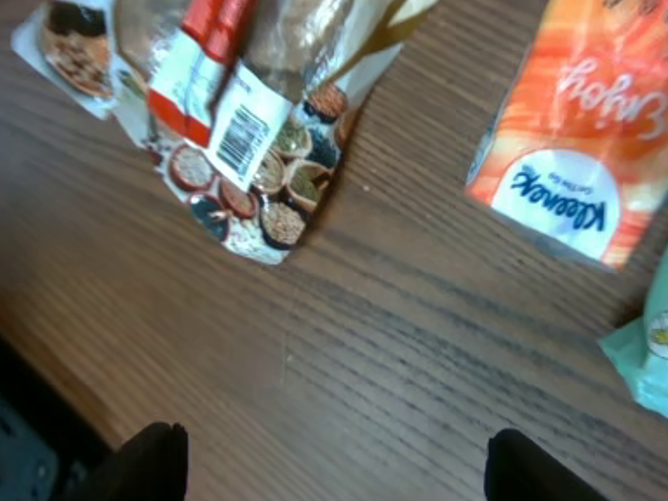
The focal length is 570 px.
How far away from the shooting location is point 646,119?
0.147 m

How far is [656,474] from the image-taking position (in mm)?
181

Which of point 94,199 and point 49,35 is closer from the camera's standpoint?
point 49,35

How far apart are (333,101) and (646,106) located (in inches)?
3.88

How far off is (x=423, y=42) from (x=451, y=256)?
77 mm

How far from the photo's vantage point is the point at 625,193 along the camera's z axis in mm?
151

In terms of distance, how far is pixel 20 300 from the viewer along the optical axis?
339 mm

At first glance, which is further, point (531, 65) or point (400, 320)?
point (400, 320)

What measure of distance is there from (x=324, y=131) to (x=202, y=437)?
16.8cm

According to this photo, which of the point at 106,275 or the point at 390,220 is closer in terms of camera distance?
the point at 390,220

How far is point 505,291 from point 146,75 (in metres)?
0.158

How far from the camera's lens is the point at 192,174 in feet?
0.735

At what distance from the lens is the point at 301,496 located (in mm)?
255

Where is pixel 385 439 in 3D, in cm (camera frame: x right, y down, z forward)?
(2.1, 7.7, 22.9)

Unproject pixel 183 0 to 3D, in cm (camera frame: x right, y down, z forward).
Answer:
(-5.7, -9.5, 21.3)

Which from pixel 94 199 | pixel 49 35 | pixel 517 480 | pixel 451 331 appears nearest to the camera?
pixel 517 480

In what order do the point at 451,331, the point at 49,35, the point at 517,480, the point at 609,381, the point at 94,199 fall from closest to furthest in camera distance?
1. the point at 517,480
2. the point at 609,381
3. the point at 451,331
4. the point at 49,35
5. the point at 94,199

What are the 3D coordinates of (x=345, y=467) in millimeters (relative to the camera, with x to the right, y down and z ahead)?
(5, 92, 240)

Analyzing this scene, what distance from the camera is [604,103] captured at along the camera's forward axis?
0.497ft

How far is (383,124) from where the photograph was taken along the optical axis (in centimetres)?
21.0

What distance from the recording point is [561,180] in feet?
0.524

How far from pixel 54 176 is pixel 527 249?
0.249 meters

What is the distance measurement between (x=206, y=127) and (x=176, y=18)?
0.044m
